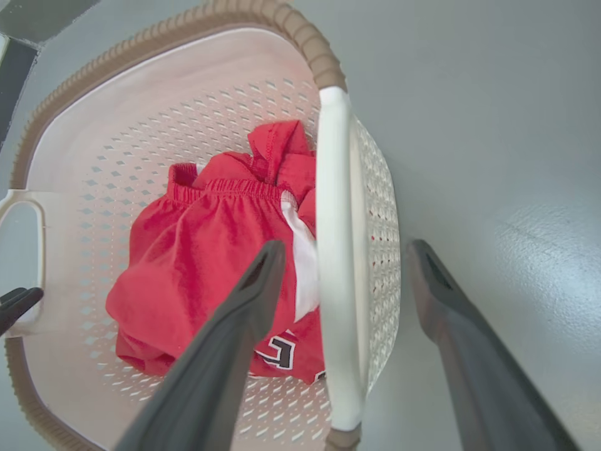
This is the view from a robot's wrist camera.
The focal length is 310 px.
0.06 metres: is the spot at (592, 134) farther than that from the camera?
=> yes
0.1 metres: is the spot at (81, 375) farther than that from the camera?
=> yes
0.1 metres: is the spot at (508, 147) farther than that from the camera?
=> yes
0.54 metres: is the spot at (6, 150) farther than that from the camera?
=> yes
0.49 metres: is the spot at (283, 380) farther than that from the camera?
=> no
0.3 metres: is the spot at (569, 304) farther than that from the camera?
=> no
